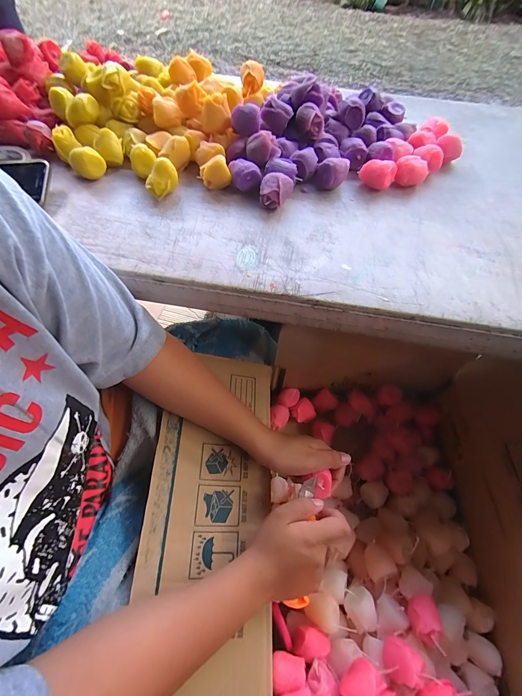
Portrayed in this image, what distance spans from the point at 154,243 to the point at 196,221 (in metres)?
0.060

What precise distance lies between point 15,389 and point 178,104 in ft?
1.471

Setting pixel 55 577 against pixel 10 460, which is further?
pixel 55 577

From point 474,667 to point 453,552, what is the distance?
0.123 meters

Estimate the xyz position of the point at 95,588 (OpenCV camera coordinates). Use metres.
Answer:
(-0.174, 0.253, 0.317)

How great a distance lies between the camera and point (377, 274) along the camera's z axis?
1.116 feet

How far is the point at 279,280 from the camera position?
0.330 meters

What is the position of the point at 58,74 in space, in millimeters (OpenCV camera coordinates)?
(-307, -416, 457)

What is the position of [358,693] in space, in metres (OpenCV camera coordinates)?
(0.102, 0.360, 0.314)

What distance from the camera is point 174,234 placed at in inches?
14.28

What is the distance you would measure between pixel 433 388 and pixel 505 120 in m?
0.552

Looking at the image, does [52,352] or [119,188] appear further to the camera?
[119,188]

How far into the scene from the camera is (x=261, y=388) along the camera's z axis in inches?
18.49

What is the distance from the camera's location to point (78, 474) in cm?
28.6

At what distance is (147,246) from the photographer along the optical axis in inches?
13.87

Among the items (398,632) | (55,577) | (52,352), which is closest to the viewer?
(52,352)

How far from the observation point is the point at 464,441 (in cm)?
46.9

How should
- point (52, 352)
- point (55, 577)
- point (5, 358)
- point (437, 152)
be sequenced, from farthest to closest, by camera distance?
point (437, 152) > point (55, 577) > point (52, 352) > point (5, 358)

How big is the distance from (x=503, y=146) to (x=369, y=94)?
273 millimetres

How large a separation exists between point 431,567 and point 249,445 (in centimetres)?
32.0

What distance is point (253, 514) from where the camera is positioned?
0.381 m

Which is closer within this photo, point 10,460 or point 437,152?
point 10,460

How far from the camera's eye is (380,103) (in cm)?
48.0
